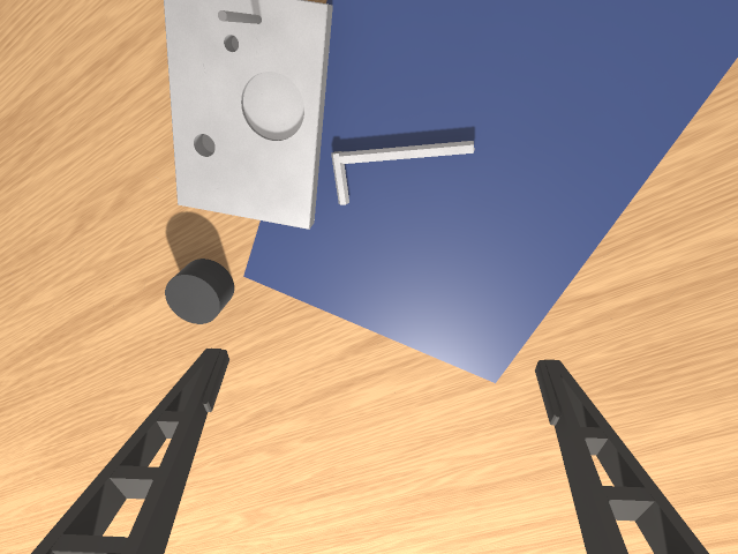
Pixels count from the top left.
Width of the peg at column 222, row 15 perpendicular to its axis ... 0.004 m
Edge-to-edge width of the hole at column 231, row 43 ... 0.009 m
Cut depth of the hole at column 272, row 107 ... 0.003 m
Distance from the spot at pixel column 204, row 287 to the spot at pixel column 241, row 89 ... 0.134 m
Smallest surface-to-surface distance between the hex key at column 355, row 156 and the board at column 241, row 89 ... 0.008 m
